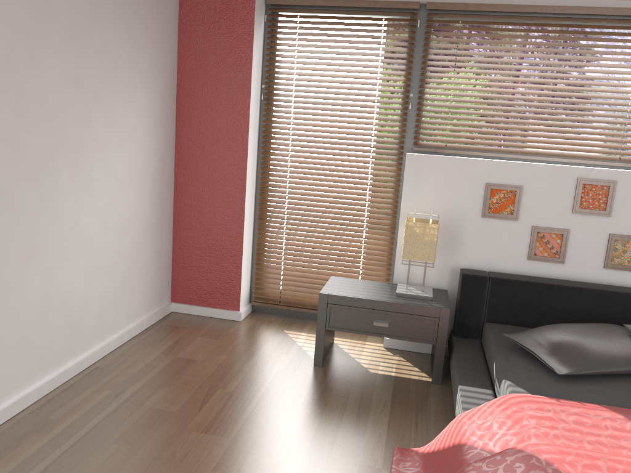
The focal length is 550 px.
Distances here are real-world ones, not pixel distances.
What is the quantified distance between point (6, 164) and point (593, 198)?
114 inches

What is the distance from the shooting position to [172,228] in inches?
145

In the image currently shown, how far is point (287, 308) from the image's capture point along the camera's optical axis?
378 centimetres

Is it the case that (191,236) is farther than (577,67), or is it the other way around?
(191,236)

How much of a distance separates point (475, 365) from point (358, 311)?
0.66m

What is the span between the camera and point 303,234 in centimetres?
370

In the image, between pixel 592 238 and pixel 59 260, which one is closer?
pixel 59 260

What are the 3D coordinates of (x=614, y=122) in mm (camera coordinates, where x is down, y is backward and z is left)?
(-666, -3202, -1749)

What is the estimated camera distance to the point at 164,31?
3.28 metres

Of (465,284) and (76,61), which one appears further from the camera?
(465,284)

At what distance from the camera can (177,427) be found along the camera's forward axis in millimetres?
2327

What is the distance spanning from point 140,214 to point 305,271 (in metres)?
1.15

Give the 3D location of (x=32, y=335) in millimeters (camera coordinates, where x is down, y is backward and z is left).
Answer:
(436, -2411, 1249)

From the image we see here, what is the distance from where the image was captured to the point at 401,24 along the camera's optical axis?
3.36 m

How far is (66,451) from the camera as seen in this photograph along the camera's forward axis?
2103 mm

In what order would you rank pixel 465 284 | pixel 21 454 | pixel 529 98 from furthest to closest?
pixel 529 98 > pixel 465 284 > pixel 21 454

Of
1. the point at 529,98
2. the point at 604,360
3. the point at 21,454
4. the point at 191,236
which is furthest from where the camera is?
the point at 191,236

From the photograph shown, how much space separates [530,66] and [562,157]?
58 centimetres

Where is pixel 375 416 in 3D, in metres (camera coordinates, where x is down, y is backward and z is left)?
(0.84, -2.55, -0.28)

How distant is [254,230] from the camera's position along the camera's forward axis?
379 centimetres

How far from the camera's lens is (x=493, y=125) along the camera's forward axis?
11.0ft

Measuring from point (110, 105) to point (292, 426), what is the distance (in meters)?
1.83

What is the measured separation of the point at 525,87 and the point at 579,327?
1478 mm
